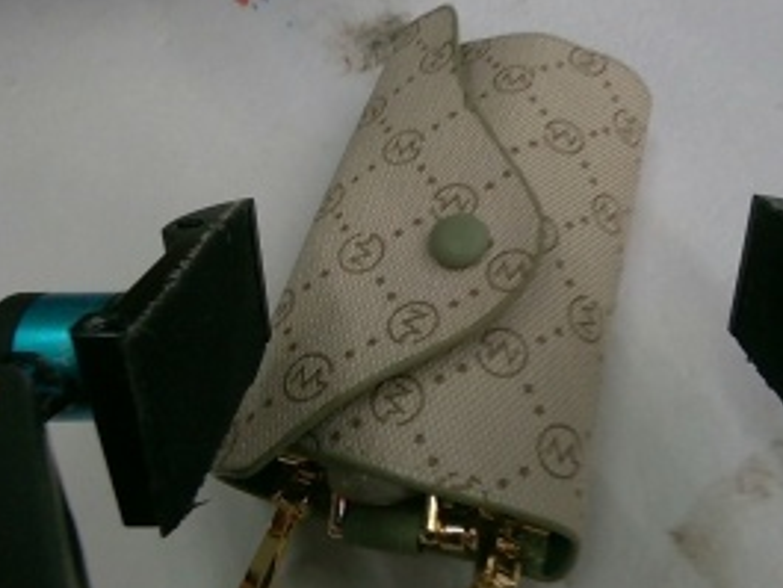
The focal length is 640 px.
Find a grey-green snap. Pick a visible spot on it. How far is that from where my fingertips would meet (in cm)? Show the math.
Where the fingertips would meet: at (499, 308), depth ≈ 11.2 cm
Grey-green snap: at (459, 237), depth ≈ 10.9 cm
Forward = object depth - fingertip depth = 10.9 - 11.2 = -0.3 cm
Right of the fingertips ≈ -0.7 cm
Down from the fingertips ≈ -1.2 cm
Distance = √(forward² + right² + down²) = √((-0.3)² + (-0.7)² + (-1.2)²) = 1.4 cm
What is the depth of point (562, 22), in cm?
18.8
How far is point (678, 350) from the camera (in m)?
0.13
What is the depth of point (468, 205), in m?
0.11
